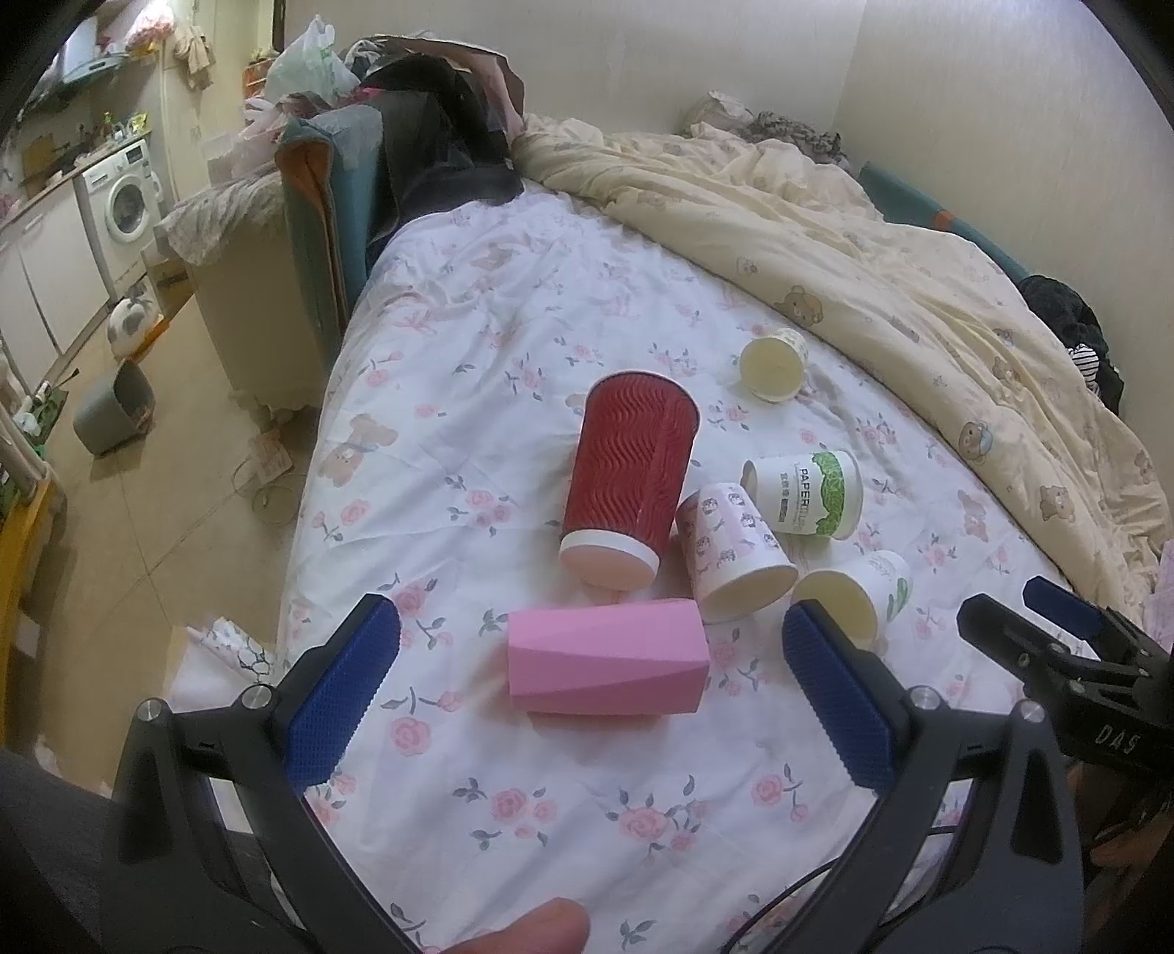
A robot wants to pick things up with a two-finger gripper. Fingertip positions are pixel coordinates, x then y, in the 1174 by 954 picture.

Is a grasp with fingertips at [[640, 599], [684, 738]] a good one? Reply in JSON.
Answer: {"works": true}

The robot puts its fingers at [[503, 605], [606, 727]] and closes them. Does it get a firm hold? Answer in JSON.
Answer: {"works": false, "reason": "slips"}

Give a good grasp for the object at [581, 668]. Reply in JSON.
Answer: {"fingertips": [[590, 605], [591, 735]]}

